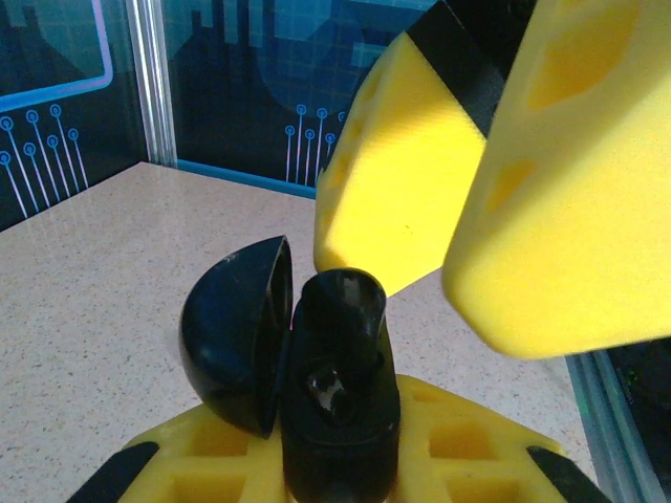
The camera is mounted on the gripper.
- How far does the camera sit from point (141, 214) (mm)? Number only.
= 598
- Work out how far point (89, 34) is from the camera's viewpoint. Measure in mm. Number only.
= 591
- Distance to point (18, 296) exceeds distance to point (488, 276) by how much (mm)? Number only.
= 390
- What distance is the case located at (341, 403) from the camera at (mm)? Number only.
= 64
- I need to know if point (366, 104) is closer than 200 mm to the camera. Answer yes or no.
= yes
